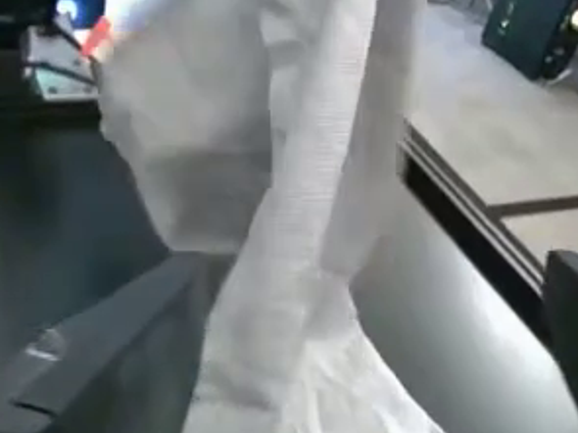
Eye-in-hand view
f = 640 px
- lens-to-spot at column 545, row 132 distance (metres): 2.72
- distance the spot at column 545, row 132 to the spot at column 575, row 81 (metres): 0.70
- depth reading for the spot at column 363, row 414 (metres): 0.39
